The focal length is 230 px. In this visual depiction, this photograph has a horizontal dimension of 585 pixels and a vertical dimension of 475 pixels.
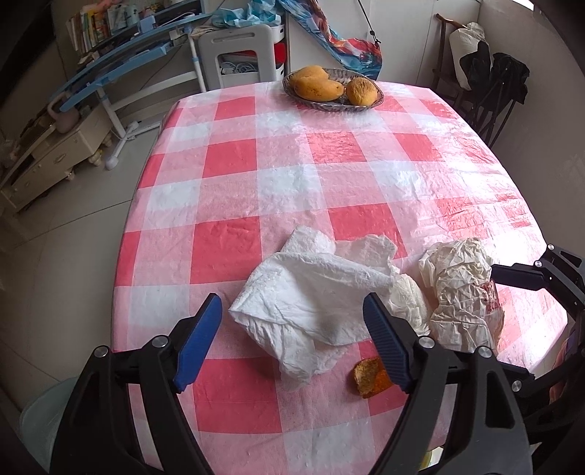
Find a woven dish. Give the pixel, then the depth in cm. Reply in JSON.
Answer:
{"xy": [342, 107], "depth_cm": 25.4}

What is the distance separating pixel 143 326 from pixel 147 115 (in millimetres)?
1562

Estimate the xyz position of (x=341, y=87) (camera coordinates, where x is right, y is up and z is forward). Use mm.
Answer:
(72, 213, 262)

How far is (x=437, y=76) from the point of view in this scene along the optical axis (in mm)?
885

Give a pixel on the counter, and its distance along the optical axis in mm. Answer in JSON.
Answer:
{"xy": [234, 161], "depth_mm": 221}

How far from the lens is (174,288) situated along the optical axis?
15.4 cm

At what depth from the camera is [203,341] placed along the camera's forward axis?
8.9cm

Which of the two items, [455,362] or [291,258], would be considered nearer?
[455,362]

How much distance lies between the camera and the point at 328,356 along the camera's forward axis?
124 mm

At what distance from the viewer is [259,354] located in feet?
0.43

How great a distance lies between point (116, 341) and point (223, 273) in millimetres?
113

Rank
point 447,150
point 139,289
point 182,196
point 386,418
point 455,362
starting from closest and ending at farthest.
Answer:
point 455,362 < point 386,418 < point 139,289 < point 182,196 < point 447,150

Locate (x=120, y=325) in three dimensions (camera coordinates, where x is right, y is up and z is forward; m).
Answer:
(-0.138, -0.071, 0.134)

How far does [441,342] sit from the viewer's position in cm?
11.5

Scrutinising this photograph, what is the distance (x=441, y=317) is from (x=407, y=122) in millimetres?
268

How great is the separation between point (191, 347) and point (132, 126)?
158.1cm

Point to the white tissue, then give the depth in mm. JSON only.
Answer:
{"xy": [307, 303], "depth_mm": 130}

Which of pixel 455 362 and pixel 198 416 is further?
pixel 198 416

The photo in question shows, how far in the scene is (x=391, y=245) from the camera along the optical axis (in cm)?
14.2

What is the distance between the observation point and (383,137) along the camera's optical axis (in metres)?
0.24
